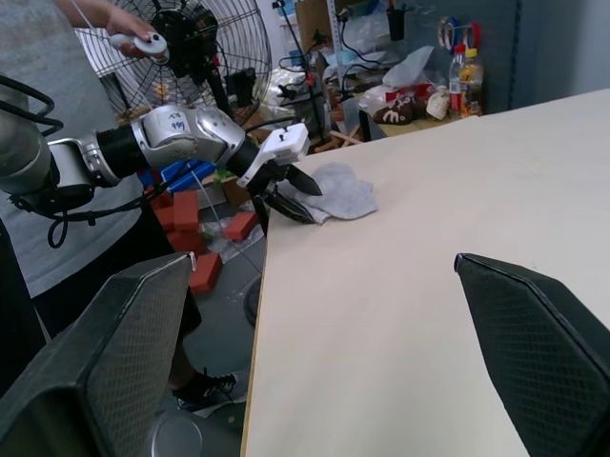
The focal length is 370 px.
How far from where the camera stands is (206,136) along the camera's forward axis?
1.464ft

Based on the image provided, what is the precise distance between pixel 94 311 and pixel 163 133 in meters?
0.400

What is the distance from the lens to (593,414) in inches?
2.25

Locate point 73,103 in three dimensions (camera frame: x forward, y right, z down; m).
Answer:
(0.576, -0.361, -0.192)

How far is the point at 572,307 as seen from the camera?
0.221ft

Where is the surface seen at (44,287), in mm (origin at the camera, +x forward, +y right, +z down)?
(632, -448, 105)

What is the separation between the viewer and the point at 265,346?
346mm

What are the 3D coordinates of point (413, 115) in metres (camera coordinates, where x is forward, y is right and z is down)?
(1.151, 0.335, -0.341)

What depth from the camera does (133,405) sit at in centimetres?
6.6

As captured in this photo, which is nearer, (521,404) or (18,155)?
(521,404)

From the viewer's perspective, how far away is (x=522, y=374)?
0.242ft

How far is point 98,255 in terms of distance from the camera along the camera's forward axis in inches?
27.70

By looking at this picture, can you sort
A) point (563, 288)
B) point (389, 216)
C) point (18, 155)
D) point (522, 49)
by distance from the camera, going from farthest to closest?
point (522, 49), point (389, 216), point (18, 155), point (563, 288)

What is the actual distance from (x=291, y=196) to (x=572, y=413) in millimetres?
472

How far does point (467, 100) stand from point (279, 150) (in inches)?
31.90

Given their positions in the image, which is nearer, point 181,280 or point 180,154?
point 181,280

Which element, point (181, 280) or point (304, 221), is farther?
point (304, 221)

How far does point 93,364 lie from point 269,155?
419mm

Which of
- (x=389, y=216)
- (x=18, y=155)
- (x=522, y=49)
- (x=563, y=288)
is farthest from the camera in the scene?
(x=522, y=49)

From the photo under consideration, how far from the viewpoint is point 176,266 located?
0.091m

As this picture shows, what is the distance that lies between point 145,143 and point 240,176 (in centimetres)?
11.8

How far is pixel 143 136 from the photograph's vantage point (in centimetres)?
42.8

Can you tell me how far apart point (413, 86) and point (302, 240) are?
0.925m
